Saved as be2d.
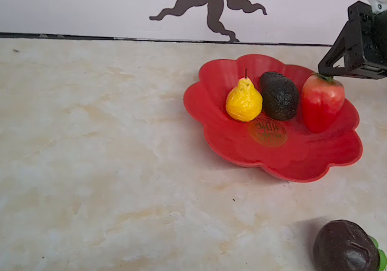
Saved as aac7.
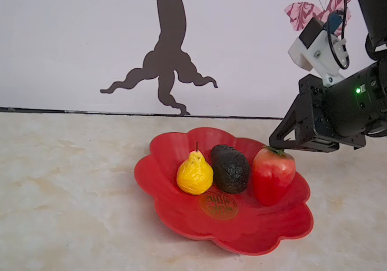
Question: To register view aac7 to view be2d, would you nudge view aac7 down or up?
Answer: up

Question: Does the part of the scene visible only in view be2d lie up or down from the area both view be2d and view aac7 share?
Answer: down

